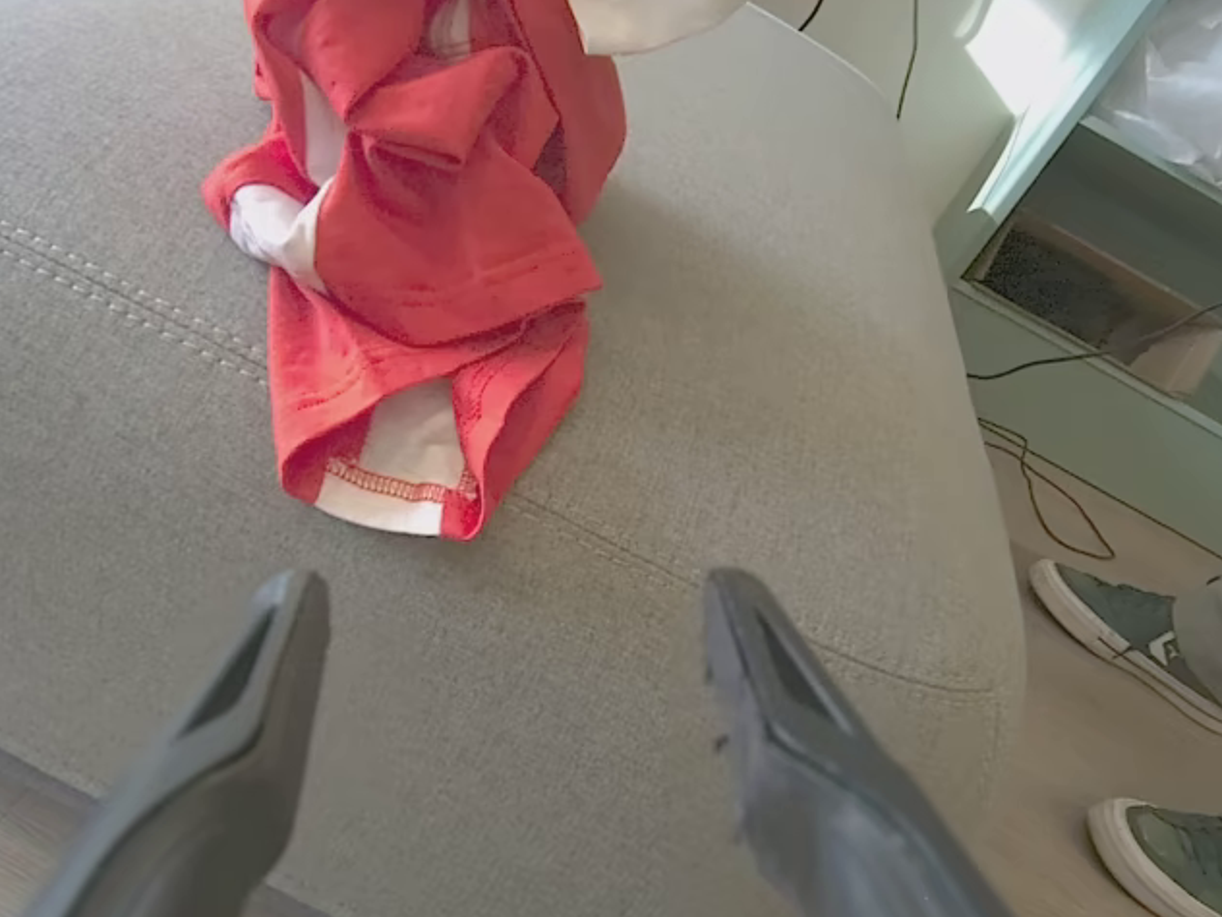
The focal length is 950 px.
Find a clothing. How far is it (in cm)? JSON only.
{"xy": [412, 188], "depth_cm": 29.4}
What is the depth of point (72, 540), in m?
0.32
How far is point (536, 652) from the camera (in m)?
0.31
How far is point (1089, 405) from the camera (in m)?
1.38
